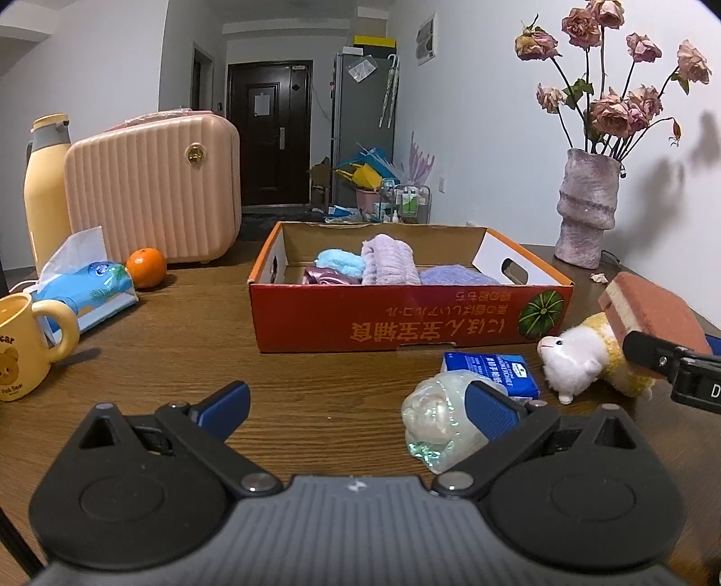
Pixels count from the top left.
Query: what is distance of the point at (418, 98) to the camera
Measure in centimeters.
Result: It's about 211.8 cm away.
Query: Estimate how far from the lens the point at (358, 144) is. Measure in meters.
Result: The camera is 2.807 m from the point at (358, 144).
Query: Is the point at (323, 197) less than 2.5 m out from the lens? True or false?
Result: False
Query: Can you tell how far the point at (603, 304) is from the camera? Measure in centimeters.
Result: 19.8 cm.
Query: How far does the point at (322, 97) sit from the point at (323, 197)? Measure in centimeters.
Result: Best guess: 147.4 cm.
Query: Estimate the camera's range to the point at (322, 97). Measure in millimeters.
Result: Maybe 4051 mm.
